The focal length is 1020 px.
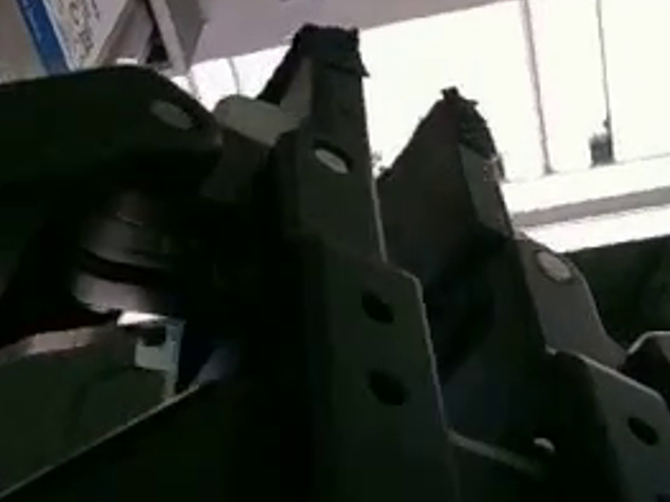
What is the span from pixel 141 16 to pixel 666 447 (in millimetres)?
227

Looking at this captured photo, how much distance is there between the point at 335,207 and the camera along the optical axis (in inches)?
4.13

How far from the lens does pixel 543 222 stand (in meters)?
0.391

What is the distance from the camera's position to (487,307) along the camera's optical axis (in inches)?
4.81

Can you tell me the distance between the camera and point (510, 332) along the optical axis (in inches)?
4.56

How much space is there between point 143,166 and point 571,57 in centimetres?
27.2

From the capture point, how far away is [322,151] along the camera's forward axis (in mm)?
115

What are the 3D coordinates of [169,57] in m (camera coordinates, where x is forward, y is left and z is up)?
(0.300, 0.050, 0.058)

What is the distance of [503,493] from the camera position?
0.294 feet

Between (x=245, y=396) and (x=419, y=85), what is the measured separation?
0.280m

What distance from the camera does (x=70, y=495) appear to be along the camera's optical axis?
0.234 ft

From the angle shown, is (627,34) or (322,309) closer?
(322,309)

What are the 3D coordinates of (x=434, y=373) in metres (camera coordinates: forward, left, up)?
(0.088, -0.008, -0.010)

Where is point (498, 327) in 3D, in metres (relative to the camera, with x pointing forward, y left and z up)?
(0.118, -0.019, -0.009)

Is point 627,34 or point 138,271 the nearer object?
point 138,271

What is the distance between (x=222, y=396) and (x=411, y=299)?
2.1 cm

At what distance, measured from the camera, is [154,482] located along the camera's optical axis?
0.248 feet

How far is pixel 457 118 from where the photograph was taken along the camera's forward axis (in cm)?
14.5

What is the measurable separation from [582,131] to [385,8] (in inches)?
3.50

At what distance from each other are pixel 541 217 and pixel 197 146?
0.299 m
